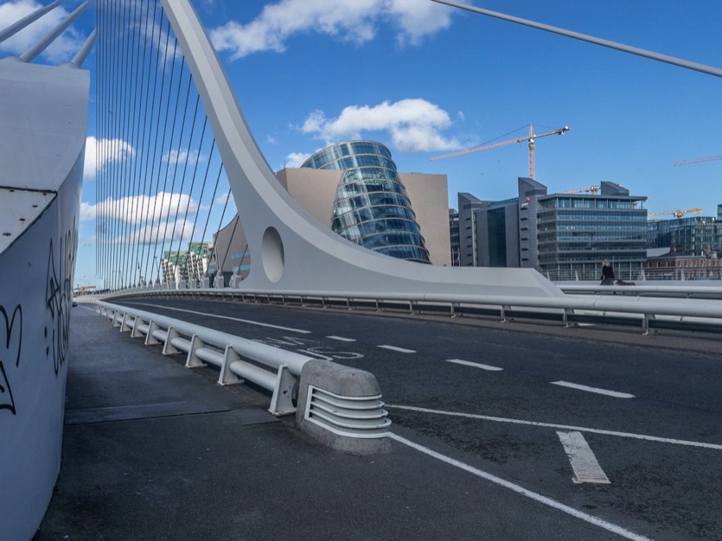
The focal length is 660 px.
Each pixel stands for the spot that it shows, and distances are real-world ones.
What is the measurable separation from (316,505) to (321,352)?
8.08m

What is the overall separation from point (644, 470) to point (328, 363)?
9.40 feet

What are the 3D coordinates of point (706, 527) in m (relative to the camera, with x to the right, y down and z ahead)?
(2.06, 1.54, 3.97)

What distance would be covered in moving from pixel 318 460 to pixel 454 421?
194cm

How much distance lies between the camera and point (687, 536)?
3.85m

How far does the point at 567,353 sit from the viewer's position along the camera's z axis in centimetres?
1134

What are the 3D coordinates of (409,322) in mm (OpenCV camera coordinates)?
(1343, 1452, 18419)

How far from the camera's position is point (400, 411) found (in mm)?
7405

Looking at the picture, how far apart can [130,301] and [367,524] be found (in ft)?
171

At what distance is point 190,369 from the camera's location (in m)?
10.6

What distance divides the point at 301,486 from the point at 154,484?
1.08 metres

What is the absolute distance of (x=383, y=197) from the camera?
2261 inches

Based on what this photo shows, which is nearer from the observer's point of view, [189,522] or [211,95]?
[189,522]

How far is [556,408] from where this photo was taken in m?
7.28

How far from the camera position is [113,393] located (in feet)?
28.7

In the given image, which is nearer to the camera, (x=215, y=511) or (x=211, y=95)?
(x=215, y=511)

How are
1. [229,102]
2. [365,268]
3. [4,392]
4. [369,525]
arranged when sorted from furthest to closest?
[229,102]
[365,268]
[369,525]
[4,392]

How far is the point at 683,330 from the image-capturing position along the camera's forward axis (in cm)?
1370

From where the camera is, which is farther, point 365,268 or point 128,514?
point 365,268

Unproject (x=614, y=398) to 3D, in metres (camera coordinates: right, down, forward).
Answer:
(2.90, 1.47, 7.61)

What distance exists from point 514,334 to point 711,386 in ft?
21.2

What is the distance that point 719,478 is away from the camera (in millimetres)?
4843

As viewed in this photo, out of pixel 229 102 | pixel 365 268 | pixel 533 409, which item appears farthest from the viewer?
pixel 229 102
